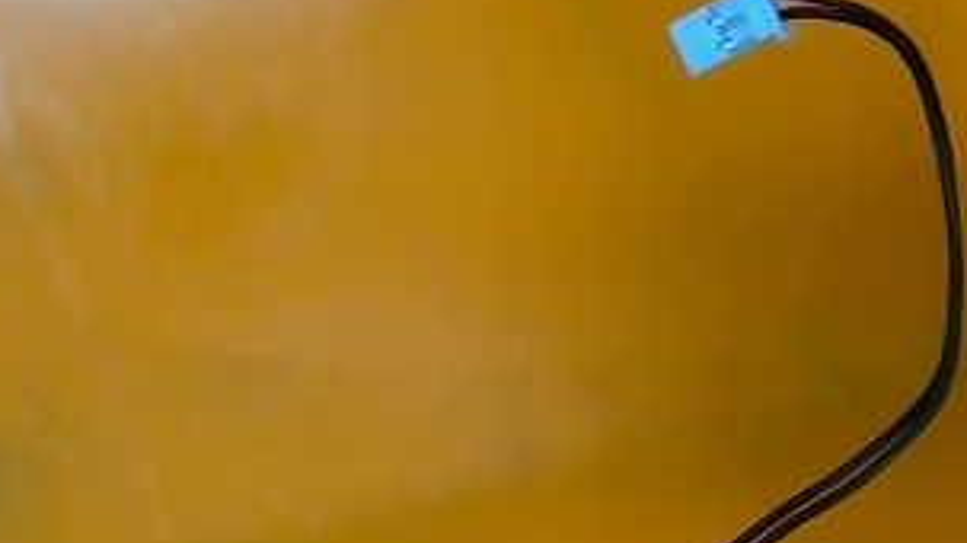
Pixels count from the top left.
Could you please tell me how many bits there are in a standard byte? Eight bits
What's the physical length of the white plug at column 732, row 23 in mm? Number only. 18
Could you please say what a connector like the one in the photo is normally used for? It is normally used to make an electrical connection that can be plugged in and unplugged.
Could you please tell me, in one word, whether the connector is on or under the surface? On
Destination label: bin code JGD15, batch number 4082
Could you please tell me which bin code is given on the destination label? The bin code on the label is JGD15.
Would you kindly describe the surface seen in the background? A smooth orange-brown surface
